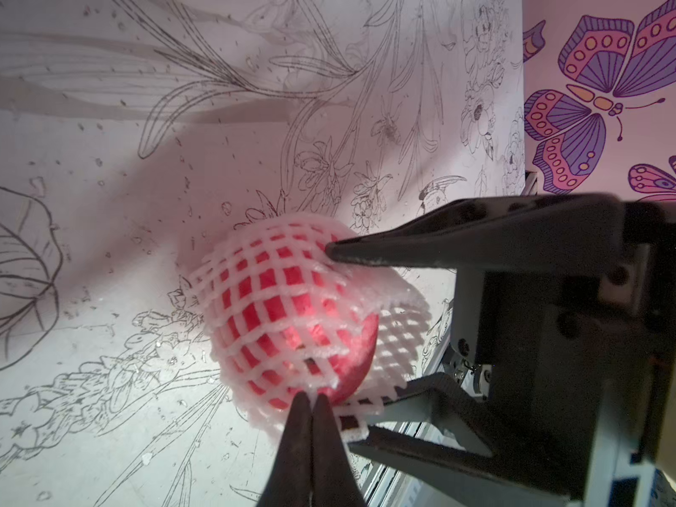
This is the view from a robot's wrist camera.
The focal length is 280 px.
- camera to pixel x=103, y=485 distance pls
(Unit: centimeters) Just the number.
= 11.8
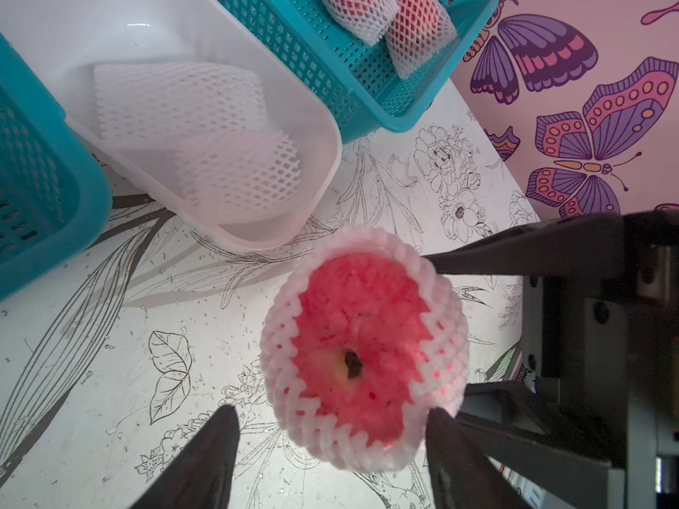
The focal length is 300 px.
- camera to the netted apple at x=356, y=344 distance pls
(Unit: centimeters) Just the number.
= 9.9
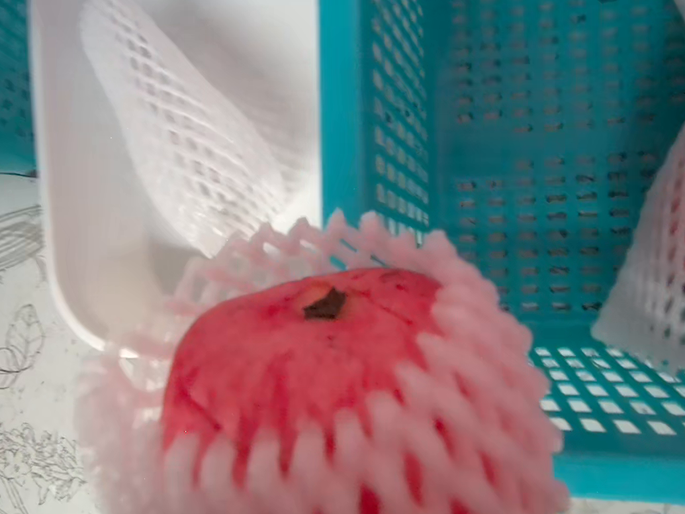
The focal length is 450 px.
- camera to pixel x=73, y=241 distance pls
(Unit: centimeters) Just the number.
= 23.7
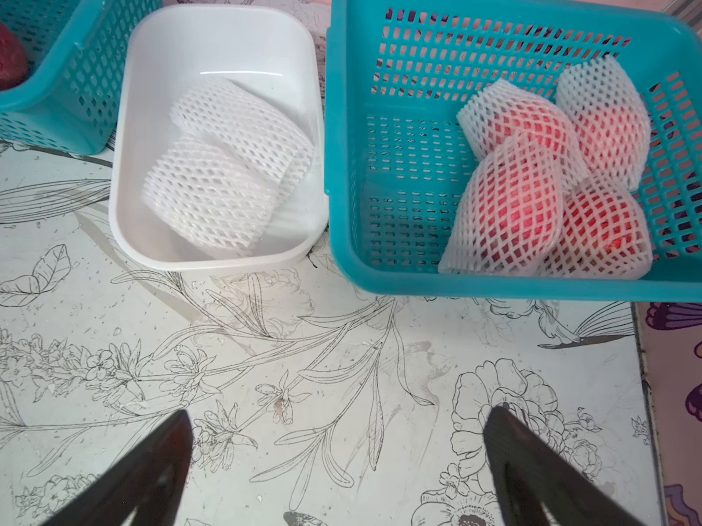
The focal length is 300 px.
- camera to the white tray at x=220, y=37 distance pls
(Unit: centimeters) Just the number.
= 29.8
